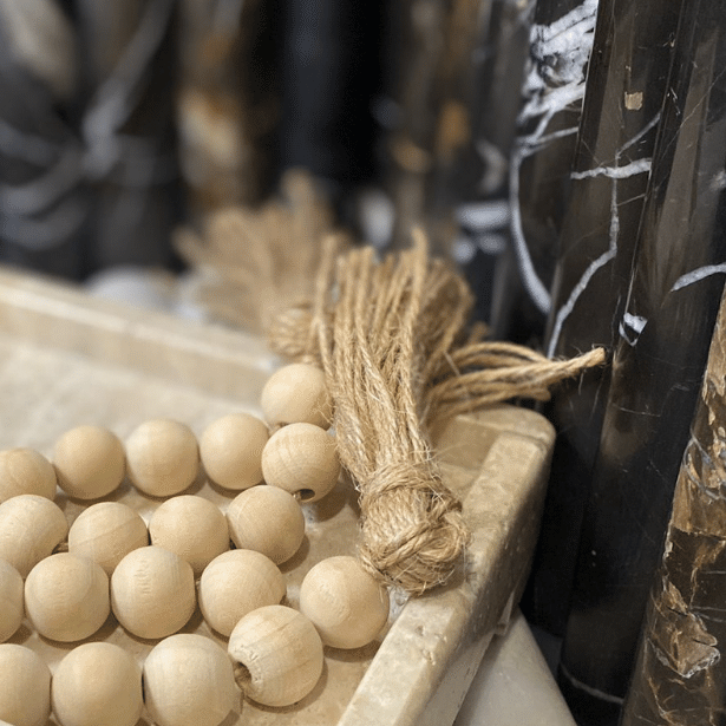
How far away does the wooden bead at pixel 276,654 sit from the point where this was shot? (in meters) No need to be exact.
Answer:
0.38 m
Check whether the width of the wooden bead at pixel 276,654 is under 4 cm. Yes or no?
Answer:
yes
